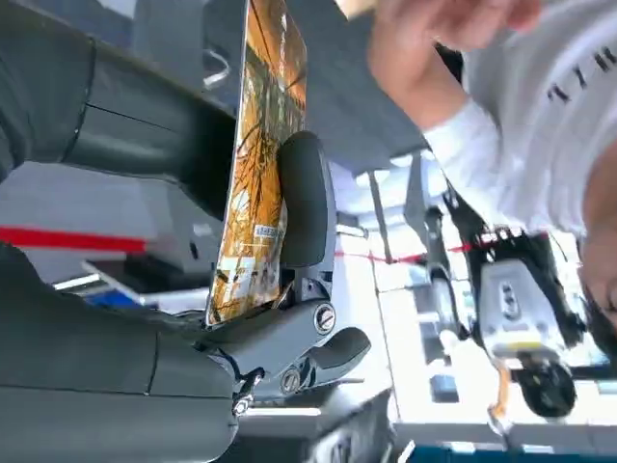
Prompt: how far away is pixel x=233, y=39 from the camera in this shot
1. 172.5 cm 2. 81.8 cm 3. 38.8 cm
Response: 1. 172.5 cm

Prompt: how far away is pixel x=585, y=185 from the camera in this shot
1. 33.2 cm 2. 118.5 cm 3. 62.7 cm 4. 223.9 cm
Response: 3. 62.7 cm

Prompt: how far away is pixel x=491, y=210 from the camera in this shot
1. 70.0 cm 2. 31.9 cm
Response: 1. 70.0 cm

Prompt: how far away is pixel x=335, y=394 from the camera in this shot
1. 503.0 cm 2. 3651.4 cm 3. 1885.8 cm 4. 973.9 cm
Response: 1. 503.0 cm

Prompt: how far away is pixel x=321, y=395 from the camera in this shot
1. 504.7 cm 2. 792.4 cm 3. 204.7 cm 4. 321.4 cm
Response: 1. 504.7 cm

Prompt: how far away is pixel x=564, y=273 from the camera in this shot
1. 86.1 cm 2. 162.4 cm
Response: 2. 162.4 cm

